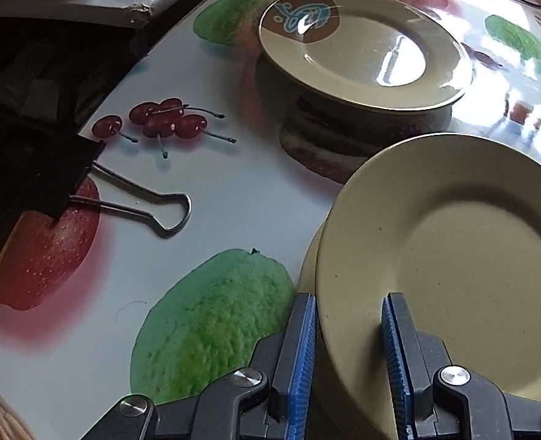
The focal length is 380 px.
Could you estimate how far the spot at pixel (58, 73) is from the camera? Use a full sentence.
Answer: The spot at pixel (58, 73) appears at a camera distance of 526 millimeters.
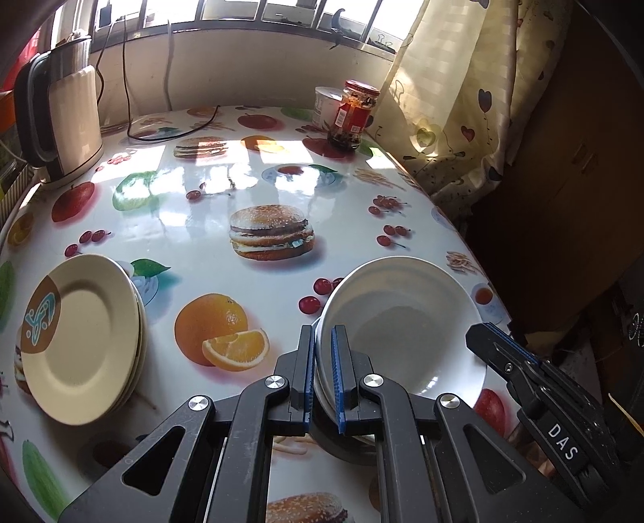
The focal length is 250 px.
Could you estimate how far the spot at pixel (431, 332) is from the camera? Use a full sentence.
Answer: The spot at pixel (431, 332) appears at a camera distance of 150 millimeters.
